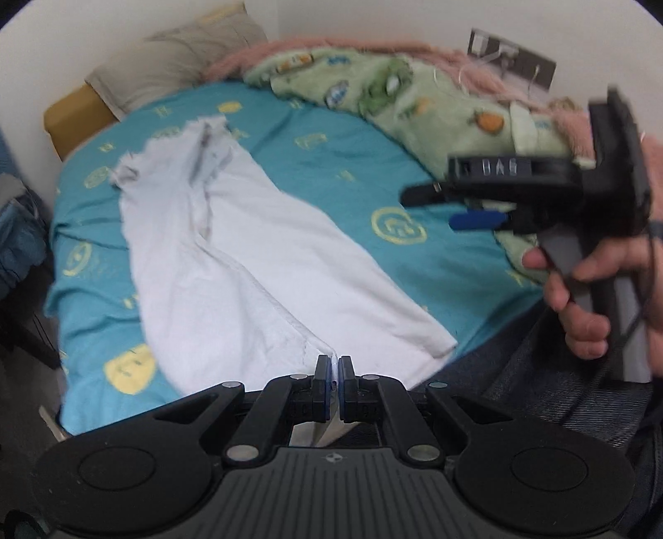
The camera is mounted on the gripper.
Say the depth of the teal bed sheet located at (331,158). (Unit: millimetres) roughly 610 mm
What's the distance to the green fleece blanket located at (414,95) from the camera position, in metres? roughly 0.628 m
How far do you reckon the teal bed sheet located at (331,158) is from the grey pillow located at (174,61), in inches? roughly 36.9 in
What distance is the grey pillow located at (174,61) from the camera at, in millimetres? roughly 858 mm
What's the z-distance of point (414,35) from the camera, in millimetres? roughly 788 mm
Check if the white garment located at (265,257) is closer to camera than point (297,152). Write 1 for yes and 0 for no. 1
